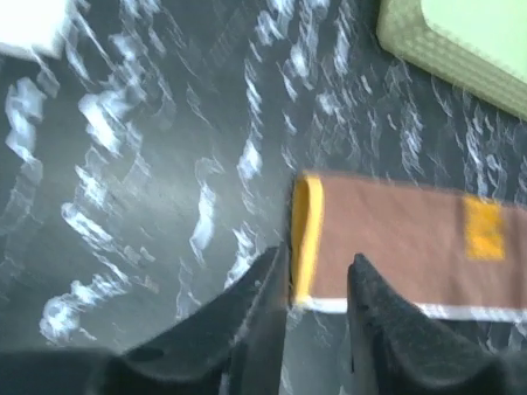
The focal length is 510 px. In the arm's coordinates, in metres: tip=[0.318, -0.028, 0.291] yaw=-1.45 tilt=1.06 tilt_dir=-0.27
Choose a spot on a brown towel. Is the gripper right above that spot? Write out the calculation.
Brown towel: pixel (449, 241)
Where the gripper would land: (118, 231)
Error right in the picture ≈ 0.322 m
Error up in the picture ≈ -0.013 m
Picture right, in the arm's axes = (cos(yaw), sin(yaw)) = (cos(-1.45), sin(-1.45)) = (0.121, -0.993)
Picture up, in the arm's axes = (-sin(yaw), cos(yaw)) = (0.993, 0.121)
Move = error right · picture right + error up · picture up = 0.322 · (0.121, -0.993) + (-0.013) · (0.993, 0.121) = (0.026, -0.321) m
Target = tip + move = (0.318, -0.028) + (0.026, -0.321) = (0.344, -0.349) m
Length of the move = √(0.026² + (-0.321)²) = 0.322 m
Lined up (within 0.02 m)? 0.322 ≥ 0.02, so no
